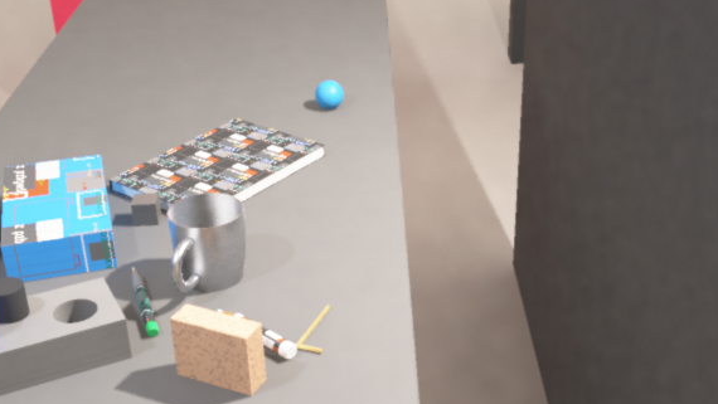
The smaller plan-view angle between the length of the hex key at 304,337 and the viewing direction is 23°.
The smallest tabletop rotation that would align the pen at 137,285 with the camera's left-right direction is 71°.
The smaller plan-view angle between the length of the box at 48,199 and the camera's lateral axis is 75°.
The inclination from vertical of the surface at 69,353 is 0°.
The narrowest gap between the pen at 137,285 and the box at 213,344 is 5.4 centimetres.
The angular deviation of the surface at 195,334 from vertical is 0°.
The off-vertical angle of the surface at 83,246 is 0°.
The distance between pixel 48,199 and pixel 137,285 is 17.3 centimetres.
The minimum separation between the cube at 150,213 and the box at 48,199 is 2.4 centimetres.
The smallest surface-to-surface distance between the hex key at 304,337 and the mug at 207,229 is 10.4 centimetres.
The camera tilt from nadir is 62°.
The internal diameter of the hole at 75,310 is 4.0 centimetres.
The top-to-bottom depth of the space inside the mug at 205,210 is 7.5 centimetres.
